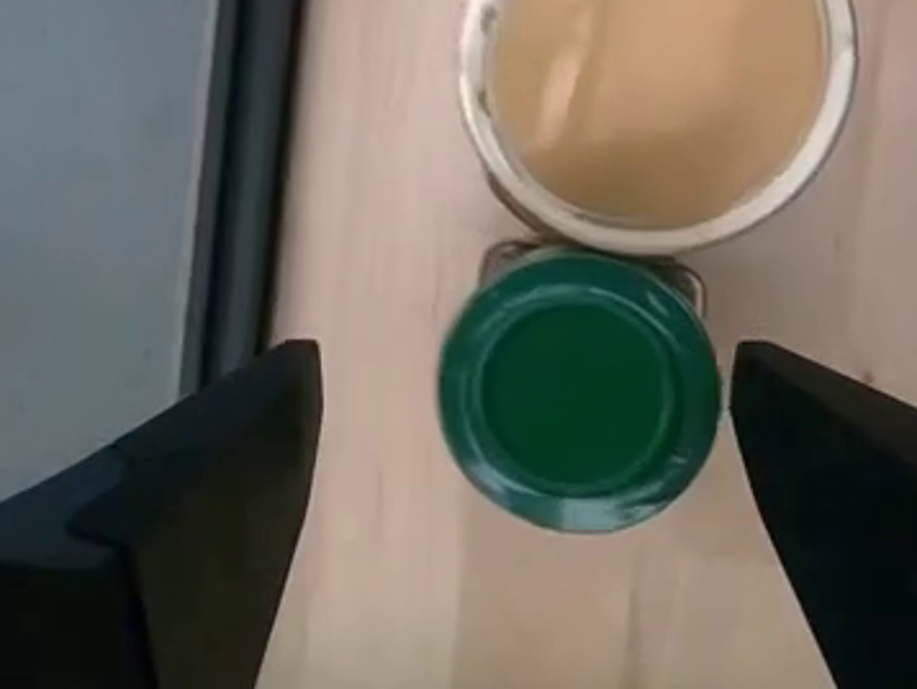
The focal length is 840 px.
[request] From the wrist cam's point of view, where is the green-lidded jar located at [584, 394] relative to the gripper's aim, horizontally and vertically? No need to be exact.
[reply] right 1 centimeter / down 1 centimeter
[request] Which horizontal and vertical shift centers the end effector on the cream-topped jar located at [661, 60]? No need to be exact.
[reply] right 2 centimeters / up 4 centimeters
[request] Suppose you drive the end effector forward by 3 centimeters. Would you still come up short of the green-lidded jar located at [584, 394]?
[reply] no
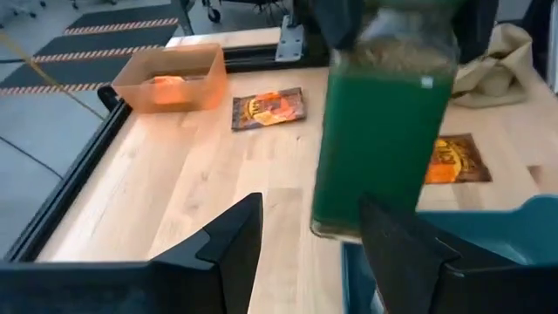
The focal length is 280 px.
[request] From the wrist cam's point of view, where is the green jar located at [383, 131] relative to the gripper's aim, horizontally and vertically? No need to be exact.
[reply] right 3 centimeters / up 3 centimeters
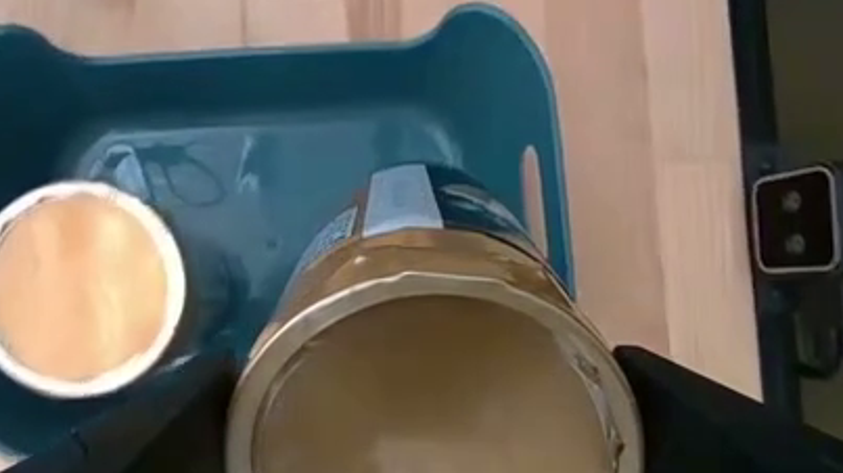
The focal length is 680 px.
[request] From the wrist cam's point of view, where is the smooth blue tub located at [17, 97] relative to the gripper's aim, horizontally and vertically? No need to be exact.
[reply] left 13 centimeters / up 3 centimeters
